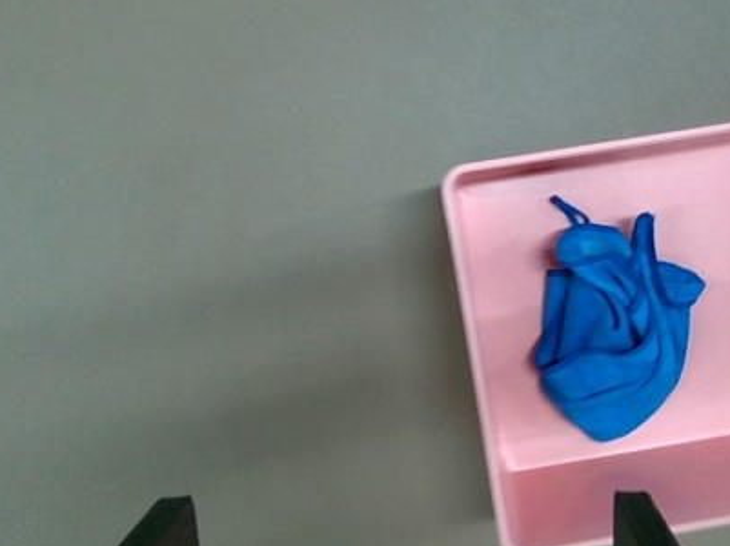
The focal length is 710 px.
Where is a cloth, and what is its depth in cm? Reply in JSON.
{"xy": [616, 324], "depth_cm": 46.9}
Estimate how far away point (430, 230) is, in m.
0.493
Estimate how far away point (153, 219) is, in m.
0.487
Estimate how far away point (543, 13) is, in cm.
47.5
